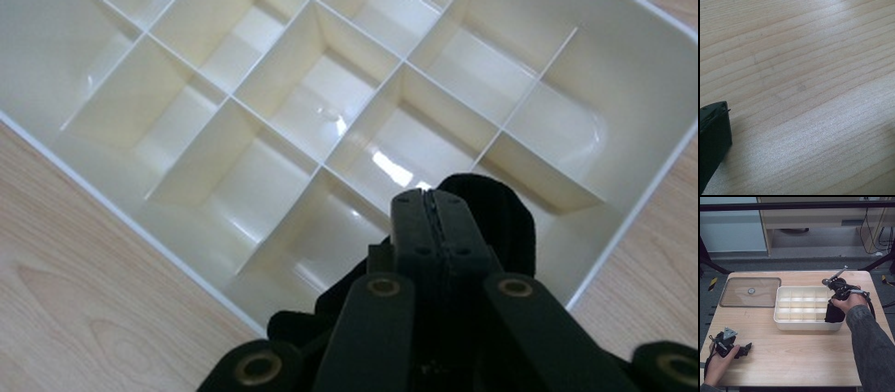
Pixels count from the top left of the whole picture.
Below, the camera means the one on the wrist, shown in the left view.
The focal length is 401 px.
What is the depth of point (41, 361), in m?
0.230
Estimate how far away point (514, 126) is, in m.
0.232
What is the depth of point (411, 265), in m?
0.083
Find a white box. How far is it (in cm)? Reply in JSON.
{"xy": [645, 78], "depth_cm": 18.5}
